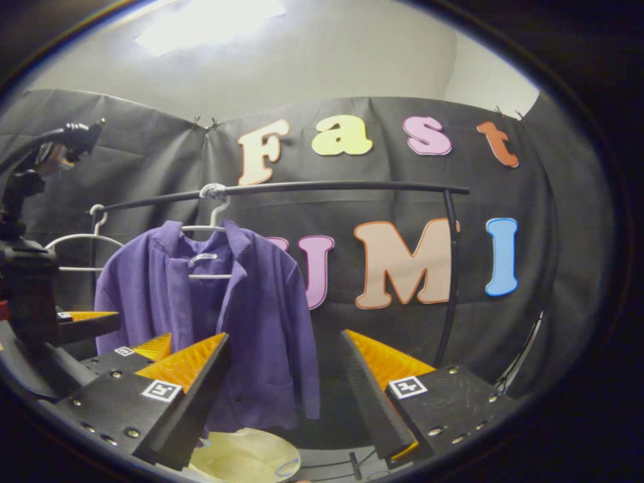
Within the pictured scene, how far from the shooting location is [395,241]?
634mm

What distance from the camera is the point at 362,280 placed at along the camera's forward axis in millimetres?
664

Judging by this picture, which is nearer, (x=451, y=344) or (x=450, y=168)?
(x=451, y=344)

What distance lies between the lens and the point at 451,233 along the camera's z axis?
0.374 m

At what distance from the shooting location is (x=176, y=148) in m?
0.748

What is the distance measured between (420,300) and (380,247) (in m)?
0.238

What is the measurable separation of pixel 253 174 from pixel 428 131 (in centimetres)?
77.7

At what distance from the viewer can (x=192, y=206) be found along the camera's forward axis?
800 mm

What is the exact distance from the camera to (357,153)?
2.461ft

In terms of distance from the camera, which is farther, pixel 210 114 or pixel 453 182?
pixel 210 114

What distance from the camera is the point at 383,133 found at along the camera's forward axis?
0.744m

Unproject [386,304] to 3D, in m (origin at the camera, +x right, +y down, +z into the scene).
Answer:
(0.210, 0.222, 0.638)

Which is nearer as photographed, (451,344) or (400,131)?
(451,344)

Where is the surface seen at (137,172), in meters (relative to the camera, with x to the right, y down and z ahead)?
(-0.693, -0.318, 0.555)

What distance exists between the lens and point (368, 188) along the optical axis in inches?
15.02

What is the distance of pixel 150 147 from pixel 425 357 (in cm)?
143.1

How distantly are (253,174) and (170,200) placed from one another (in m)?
0.527

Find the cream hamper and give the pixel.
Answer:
[245,456]
